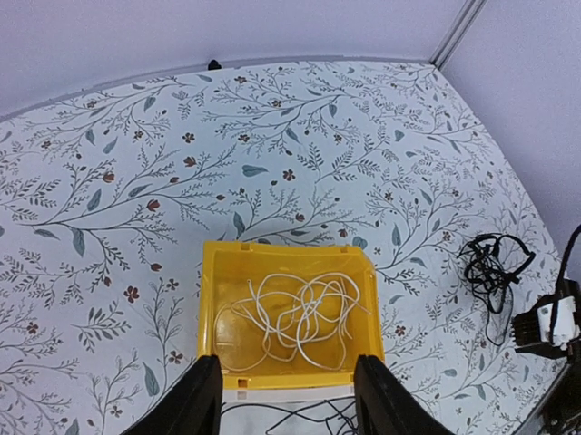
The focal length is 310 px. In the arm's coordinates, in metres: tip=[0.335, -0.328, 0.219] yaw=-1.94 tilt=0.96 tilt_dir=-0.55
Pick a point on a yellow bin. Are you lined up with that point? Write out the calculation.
Yellow bin: at (231, 335)
Where the gripper would land, going straight down: (237, 365)
Offset right in the image ~ -0.008 m
Offset up in the image ~ 0.029 m
Image right, in the arm's axes = (cos(yaw), sin(yaw)) = (cos(-1.94), sin(-1.94)) = (-0.361, -0.933)
Image up, in the arm's axes = (-sin(yaw), cos(yaw)) = (0.933, -0.361)
Move = offset right * image right + offset up * image up = -0.008 * (-0.361, -0.933) + 0.029 * (0.933, -0.361) = (0.030, -0.003) m
Goal = tip + move = (0.335, -0.328) + (0.030, -0.003) = (0.365, -0.331) m
Distance to move = sqrt(0.030**2 + (-0.003)**2) = 0.030 m
Lined up (within 0.02 m)? 0.030 >= 0.02, so no
